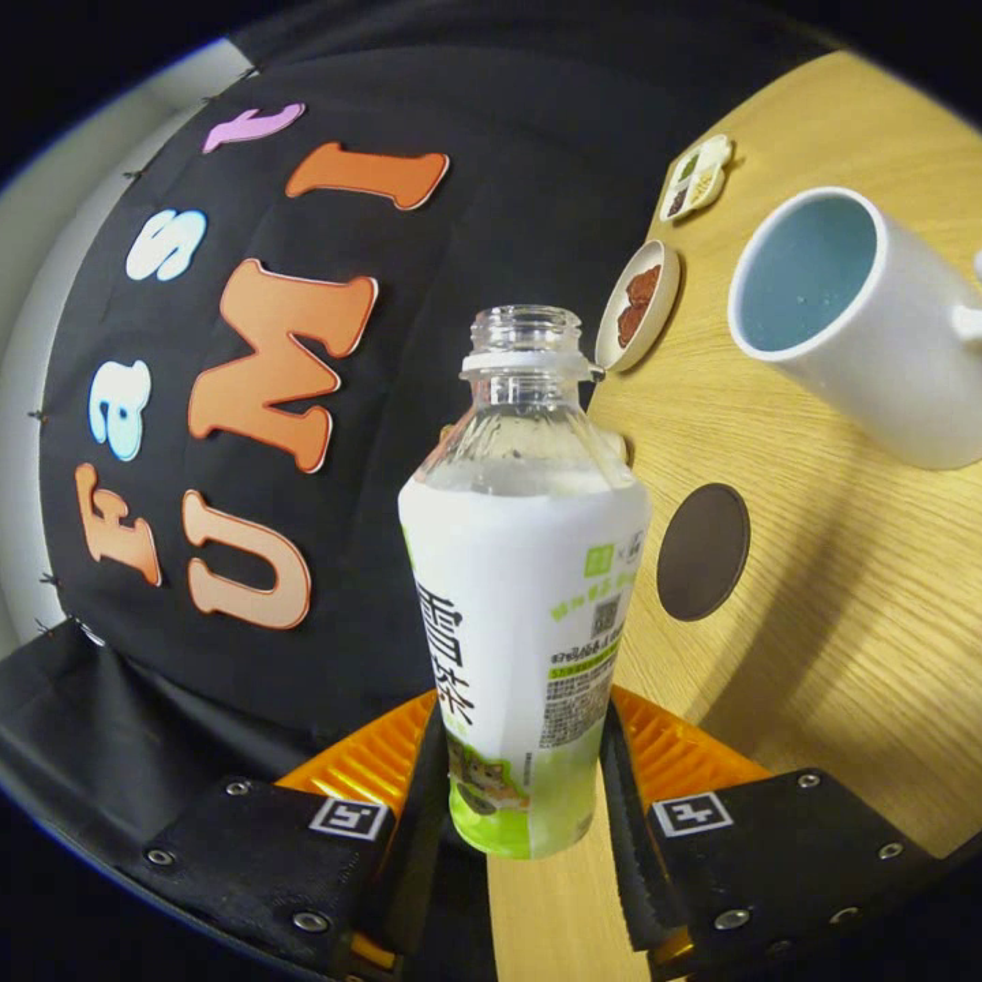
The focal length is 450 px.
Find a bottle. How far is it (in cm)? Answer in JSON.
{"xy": [524, 587], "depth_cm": 8.4}
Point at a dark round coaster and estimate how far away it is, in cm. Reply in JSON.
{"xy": [703, 551], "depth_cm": 29.7}
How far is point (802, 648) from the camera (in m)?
0.192
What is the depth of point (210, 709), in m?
0.736
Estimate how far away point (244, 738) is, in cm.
71.0
